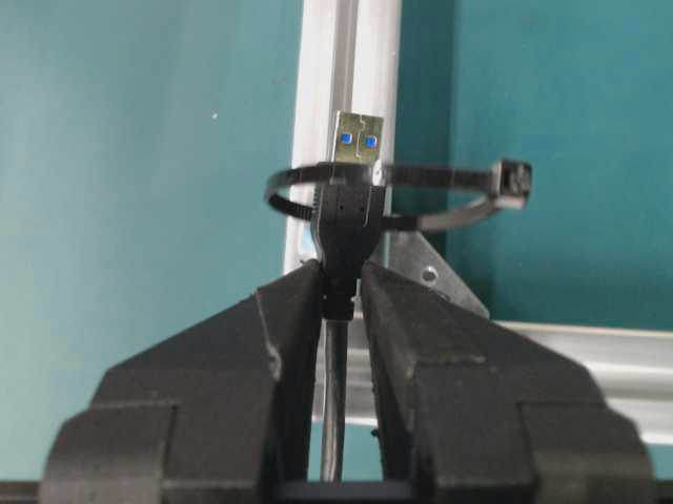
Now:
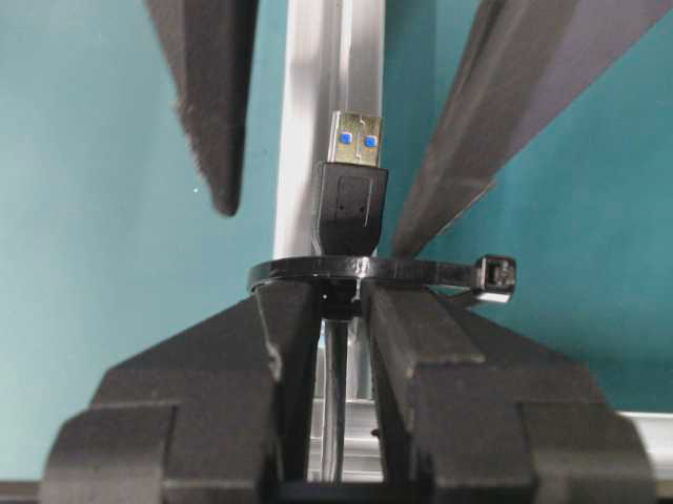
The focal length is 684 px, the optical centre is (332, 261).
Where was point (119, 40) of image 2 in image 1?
out of view
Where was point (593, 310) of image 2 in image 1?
[611, 240]
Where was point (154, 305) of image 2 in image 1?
[171, 229]
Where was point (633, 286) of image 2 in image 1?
[653, 216]
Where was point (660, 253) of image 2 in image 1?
out of view
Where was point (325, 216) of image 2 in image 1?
moved
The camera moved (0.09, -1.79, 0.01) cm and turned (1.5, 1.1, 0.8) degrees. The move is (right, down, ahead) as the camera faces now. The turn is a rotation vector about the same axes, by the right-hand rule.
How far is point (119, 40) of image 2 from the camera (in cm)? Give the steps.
Match in image 1: out of view, so can't triangulate
Estimated depth ≈ 23.9 cm
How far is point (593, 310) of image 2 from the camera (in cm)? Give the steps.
Match in image 1: (611, 240)
Lens distortion: small
With the camera's turn undone = (611, 240) rotated by (-1.5, -1.1, -0.8) degrees = (595, 254)
Shift in y = 254 - 310 = -56 px
Pixels from centre = 254 - 261 = -7 px
Depth = (focal length * move down - pixels from centre * move ahead) / shift = (684 * (-1.79) - (-7) * 0.01) / (-56) = (-1224.36 - (-0.07)) / (-56) = -1224.29 / (-56) = 21.9 cm
